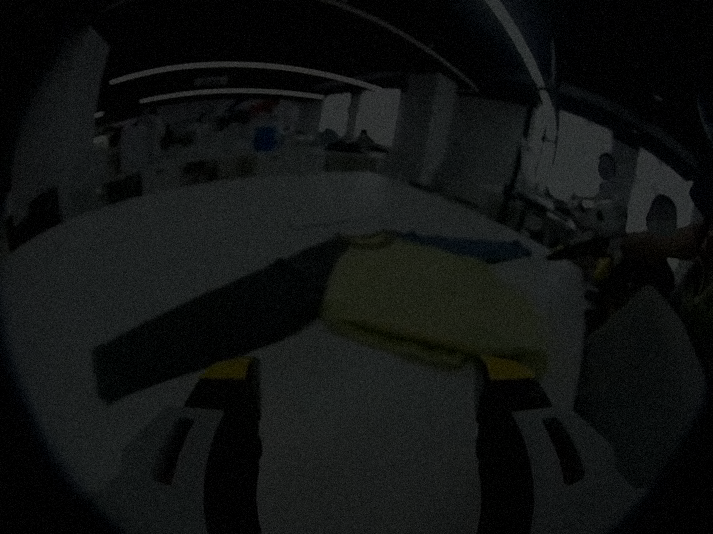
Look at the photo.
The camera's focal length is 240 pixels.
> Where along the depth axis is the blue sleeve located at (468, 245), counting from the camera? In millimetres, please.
approx. 535 mm
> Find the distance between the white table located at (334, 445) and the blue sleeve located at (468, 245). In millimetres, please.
approx. 513 mm
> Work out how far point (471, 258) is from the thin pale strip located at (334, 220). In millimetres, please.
approx. 319 mm
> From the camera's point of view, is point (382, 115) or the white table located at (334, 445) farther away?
point (382, 115)
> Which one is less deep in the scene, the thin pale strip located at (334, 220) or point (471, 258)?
point (471, 258)
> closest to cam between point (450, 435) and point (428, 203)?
point (450, 435)
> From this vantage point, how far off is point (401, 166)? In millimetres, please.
approx. 2751 mm
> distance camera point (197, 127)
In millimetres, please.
approx. 4139 mm
